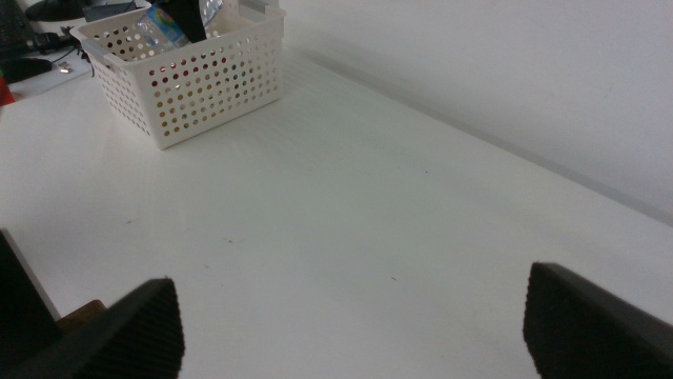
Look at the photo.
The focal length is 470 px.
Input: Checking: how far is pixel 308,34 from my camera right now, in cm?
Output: 98.6
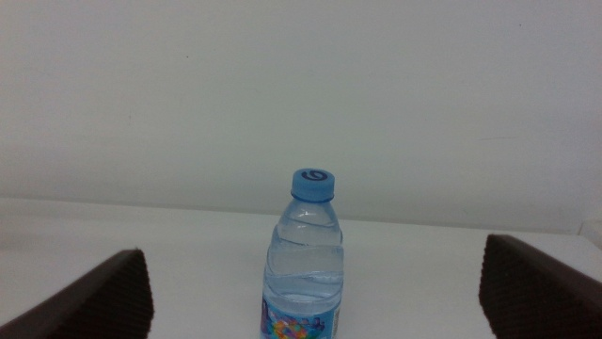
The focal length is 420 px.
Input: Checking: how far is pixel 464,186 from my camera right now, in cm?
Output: 66.2
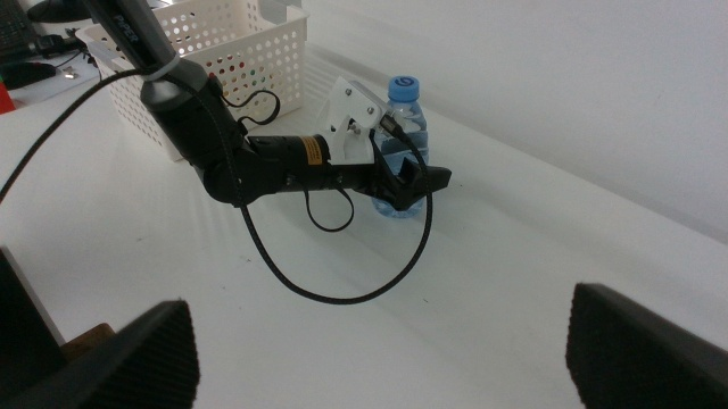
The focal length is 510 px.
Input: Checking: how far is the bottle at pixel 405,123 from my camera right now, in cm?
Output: 53.3
